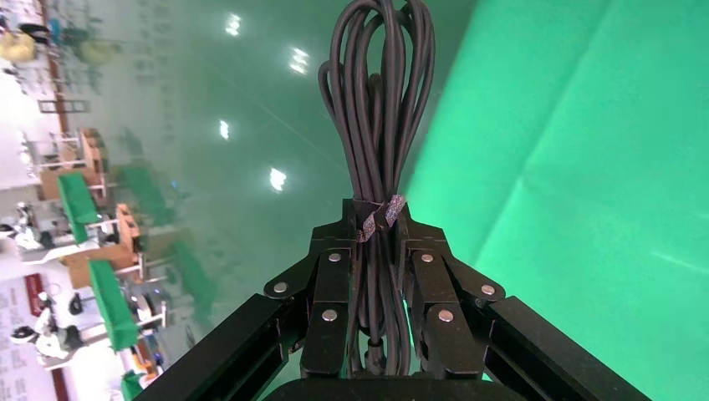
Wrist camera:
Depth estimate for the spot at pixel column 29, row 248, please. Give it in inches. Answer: Roughly 133.8 in
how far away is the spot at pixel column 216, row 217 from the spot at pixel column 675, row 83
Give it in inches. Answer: Roughly 36.2 in
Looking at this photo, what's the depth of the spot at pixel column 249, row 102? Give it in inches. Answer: Roughly 26.9 in
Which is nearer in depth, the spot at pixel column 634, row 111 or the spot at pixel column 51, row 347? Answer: The spot at pixel column 634, row 111
